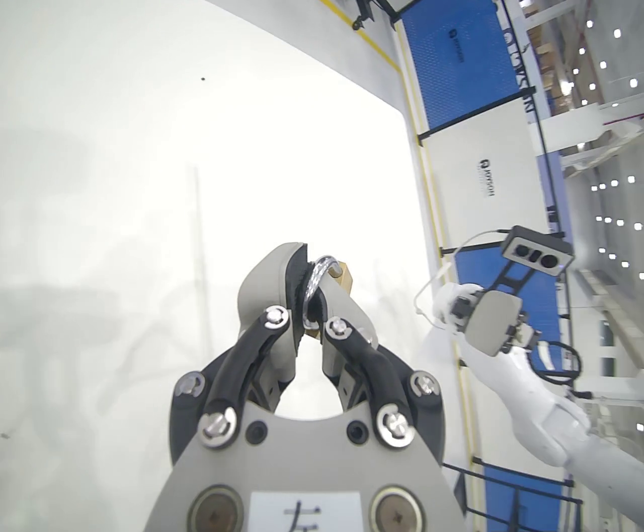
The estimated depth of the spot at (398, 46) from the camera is 260 centimeters.
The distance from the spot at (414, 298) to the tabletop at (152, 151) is 57 centimeters.
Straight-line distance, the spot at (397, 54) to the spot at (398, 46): 14 centimeters.
